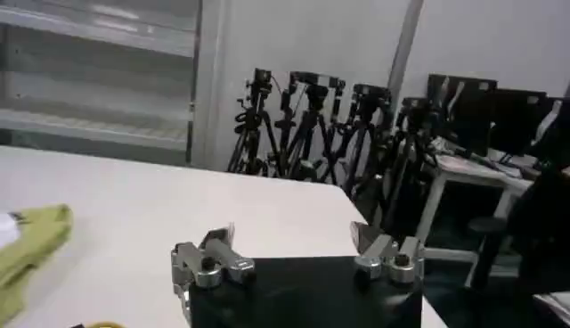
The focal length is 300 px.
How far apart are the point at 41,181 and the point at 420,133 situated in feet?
4.787

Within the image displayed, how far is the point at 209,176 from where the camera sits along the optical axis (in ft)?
2.388

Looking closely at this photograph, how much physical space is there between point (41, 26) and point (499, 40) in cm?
239.9

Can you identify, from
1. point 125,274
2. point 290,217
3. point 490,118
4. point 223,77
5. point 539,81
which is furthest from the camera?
point 539,81

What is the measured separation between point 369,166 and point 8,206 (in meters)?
1.246

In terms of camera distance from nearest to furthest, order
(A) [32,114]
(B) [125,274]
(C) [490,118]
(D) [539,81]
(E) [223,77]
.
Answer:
(B) [125,274]
(A) [32,114]
(C) [490,118]
(E) [223,77]
(D) [539,81]

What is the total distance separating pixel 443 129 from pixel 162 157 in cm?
156.1

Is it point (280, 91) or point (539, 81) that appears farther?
point (539, 81)

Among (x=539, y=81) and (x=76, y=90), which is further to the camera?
(x=539, y=81)

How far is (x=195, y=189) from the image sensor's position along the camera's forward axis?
64.9 centimetres

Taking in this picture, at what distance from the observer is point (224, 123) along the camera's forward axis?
68.44 inches

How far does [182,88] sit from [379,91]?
96.5 centimetres

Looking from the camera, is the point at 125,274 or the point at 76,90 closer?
the point at 125,274

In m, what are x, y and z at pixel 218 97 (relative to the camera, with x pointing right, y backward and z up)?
(-0.402, -1.693, 0.413)

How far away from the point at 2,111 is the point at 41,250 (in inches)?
47.59

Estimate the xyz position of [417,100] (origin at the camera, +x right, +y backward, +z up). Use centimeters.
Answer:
(63.5, -144.9, 34.2)

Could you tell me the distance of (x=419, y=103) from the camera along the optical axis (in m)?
1.431

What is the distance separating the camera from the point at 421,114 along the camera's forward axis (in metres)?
1.440

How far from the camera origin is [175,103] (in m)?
1.504

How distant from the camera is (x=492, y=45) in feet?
6.181

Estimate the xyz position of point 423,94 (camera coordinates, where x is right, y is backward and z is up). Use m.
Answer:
(0.879, -1.912, 0.486)

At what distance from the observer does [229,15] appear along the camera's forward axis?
62.49 inches

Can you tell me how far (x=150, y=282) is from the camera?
36.8 cm
